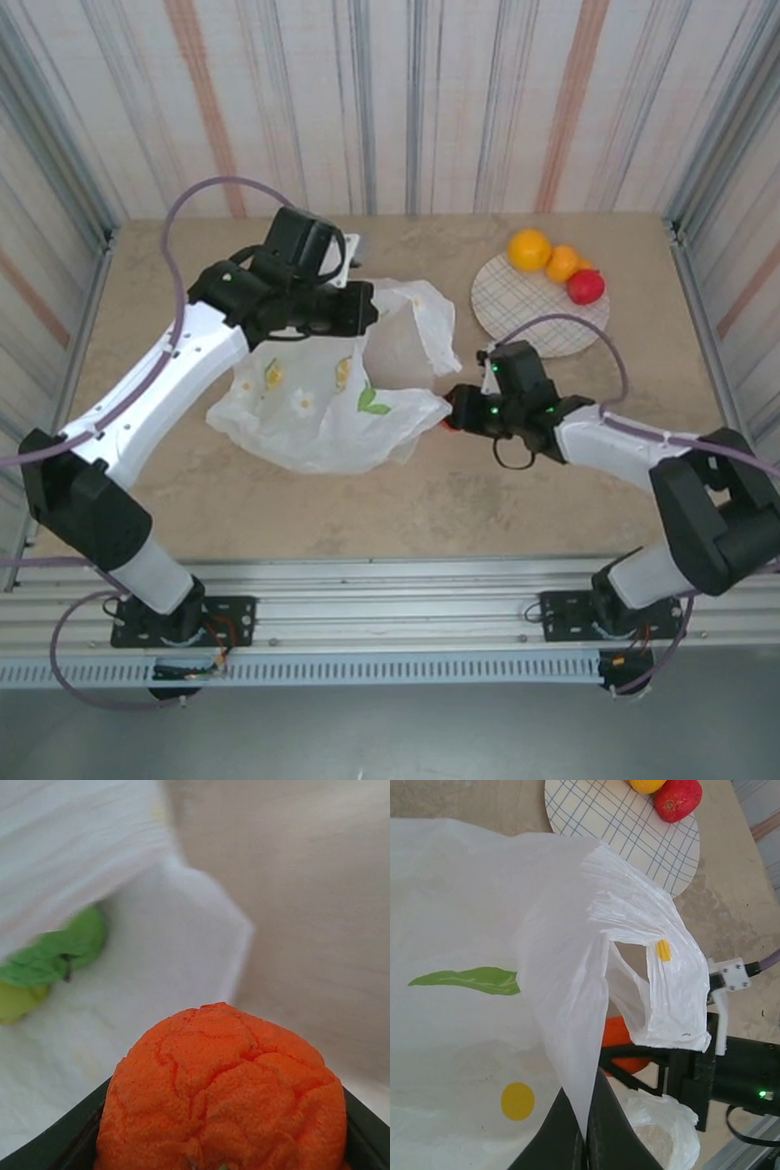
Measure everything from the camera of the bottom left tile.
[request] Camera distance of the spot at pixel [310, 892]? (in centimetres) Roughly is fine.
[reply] 14 centimetres
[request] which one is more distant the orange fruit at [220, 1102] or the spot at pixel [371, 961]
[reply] The spot at pixel [371, 961]
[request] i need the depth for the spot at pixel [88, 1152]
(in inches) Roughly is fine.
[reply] 3 inches
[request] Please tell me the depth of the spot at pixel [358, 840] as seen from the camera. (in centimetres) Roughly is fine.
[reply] 13 centimetres
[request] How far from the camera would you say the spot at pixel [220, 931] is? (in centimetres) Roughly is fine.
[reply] 17 centimetres
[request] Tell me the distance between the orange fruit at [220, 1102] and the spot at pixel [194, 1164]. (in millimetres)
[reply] 12 millimetres
